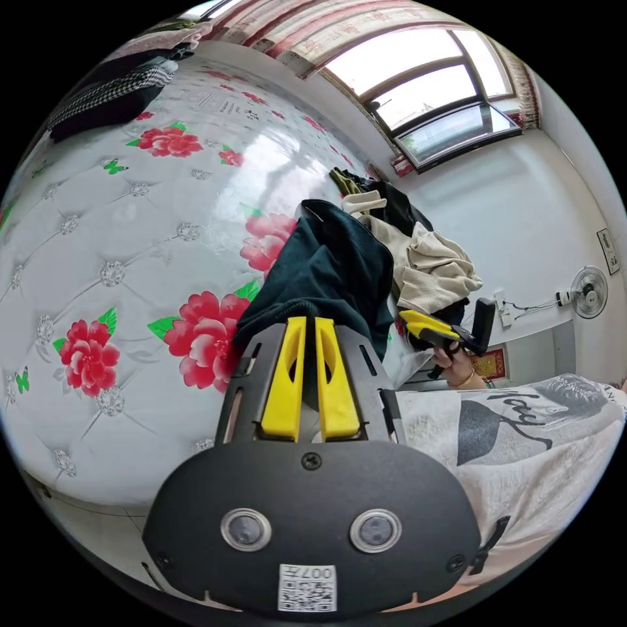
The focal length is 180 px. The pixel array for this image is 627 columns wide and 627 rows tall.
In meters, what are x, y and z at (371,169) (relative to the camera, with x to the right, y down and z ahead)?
(0.719, -1.878, 1.811)

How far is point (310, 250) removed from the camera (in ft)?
1.33

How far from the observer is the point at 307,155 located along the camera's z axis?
0.65m

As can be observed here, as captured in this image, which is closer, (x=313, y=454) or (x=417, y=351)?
(x=313, y=454)

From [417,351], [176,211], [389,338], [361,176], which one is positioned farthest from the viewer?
[361,176]

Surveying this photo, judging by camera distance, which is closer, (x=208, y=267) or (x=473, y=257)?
(x=208, y=267)

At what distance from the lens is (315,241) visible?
0.42 m

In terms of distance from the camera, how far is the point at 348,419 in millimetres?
65

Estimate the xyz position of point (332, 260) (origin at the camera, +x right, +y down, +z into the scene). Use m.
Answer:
(0.040, -0.135, 0.421)

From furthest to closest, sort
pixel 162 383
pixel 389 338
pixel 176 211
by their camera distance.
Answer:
pixel 389 338 > pixel 176 211 > pixel 162 383

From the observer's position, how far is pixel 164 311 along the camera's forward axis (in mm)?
197

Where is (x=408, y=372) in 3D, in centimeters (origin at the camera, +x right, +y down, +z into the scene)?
(38.4, 22.3, 68.0)

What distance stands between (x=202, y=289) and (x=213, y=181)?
0.26 meters

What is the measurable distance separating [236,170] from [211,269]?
0.30 meters

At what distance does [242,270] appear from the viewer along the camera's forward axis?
0.981 ft

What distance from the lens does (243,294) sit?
0.952ft

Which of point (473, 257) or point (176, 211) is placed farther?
point (473, 257)

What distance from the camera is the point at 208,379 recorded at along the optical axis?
0.21m

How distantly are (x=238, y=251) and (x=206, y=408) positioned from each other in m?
0.26

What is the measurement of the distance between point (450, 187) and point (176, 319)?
2792 millimetres

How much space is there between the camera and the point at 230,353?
24.9cm

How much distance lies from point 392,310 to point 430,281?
0.785 ft

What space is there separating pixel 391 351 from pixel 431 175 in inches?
100.70
